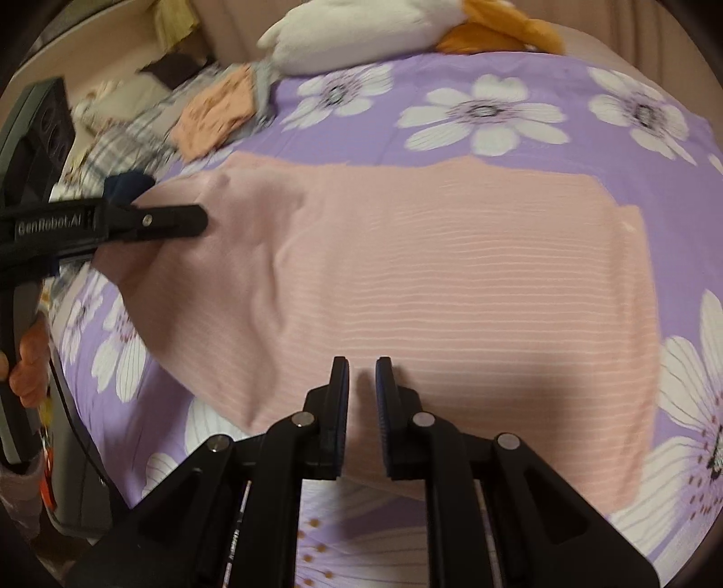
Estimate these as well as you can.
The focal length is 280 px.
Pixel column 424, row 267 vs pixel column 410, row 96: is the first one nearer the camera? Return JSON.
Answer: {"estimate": true}
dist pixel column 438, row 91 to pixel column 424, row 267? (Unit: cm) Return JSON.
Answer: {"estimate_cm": 38.5}
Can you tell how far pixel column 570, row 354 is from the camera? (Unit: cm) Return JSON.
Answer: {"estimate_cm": 10.6}
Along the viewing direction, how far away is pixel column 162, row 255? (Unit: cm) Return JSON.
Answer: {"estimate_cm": 12.8}
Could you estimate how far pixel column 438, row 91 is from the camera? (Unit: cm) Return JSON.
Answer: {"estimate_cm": 35.6}
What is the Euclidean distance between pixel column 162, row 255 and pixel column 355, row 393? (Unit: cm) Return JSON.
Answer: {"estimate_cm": 13.3}
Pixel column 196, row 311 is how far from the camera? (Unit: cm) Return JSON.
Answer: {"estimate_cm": 13.8}
